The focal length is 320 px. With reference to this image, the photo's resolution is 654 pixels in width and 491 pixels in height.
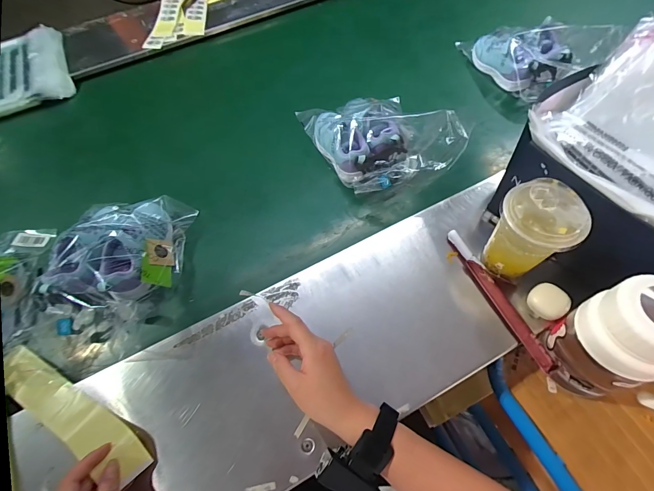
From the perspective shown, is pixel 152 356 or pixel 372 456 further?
pixel 152 356

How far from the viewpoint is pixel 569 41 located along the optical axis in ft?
2.271

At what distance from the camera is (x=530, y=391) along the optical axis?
1.484ft

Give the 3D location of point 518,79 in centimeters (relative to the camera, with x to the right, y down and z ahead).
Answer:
(39.1, -33.7, 66.1)

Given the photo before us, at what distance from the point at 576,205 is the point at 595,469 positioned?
0.328 m

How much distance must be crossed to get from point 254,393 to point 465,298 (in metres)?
0.326

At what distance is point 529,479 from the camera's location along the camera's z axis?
519 mm

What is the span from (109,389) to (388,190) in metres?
0.533

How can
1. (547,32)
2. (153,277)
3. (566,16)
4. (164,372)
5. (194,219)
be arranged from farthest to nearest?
(566,16)
(547,32)
(194,219)
(153,277)
(164,372)

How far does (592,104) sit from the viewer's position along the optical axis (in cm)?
50.2

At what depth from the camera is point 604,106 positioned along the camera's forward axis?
0.493 m

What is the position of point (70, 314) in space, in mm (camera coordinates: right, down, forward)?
(-377, 101, 477)

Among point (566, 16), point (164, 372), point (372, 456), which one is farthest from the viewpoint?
point (566, 16)

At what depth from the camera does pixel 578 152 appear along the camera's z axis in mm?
455

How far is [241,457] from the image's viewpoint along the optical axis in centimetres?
38.5

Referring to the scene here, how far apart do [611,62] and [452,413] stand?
2.044 ft

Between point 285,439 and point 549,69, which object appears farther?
point 549,69

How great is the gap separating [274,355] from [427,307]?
228 mm

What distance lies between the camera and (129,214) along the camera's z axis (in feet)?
1.800

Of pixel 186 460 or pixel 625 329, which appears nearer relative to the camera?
pixel 625 329

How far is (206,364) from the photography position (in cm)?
43.7

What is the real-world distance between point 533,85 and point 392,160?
0.364 meters

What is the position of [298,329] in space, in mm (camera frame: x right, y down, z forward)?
(-33, 100, 382)
